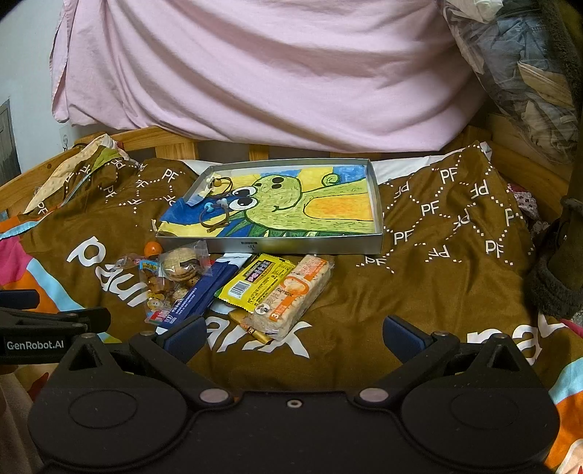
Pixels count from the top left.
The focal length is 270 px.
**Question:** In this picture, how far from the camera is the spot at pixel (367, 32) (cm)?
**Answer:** 44.0 centimeters

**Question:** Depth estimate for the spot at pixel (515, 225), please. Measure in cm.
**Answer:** 29.6 centimeters

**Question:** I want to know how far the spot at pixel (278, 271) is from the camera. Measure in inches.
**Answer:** 13.8 inches

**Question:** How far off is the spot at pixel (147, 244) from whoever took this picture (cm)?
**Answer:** 40.1 centimeters

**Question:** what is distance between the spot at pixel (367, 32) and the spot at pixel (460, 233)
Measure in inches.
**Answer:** 18.8 inches

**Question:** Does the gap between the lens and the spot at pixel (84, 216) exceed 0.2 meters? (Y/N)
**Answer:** Y

